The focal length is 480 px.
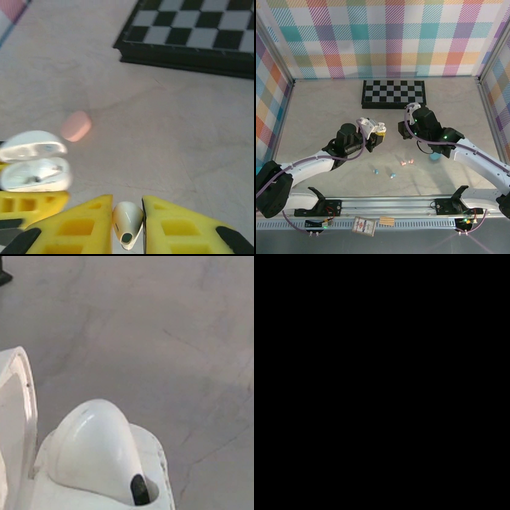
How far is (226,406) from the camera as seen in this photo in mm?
359

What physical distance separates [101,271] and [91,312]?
0.222 ft

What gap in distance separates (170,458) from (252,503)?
0.057 m

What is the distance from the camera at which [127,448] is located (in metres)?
0.070

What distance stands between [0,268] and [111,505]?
381 mm

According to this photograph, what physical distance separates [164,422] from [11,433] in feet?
0.882

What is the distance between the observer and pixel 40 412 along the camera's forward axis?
32.3 cm

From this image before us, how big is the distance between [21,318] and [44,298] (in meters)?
0.037

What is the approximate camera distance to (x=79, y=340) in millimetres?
382

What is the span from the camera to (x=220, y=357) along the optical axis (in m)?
0.397

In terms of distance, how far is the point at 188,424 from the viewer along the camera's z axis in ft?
1.113

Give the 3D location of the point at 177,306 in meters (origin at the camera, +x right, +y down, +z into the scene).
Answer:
(0.046, -0.070, 0.439)

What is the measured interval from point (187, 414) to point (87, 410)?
11.02 inches

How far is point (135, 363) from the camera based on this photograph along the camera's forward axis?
0.374 m

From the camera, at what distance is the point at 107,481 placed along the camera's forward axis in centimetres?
6.7

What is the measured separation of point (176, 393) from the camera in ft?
1.178

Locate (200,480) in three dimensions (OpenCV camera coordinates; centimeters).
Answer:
(4.7, 6.2, 30.8)

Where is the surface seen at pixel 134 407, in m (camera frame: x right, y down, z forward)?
(0.005, 0.017, 0.342)
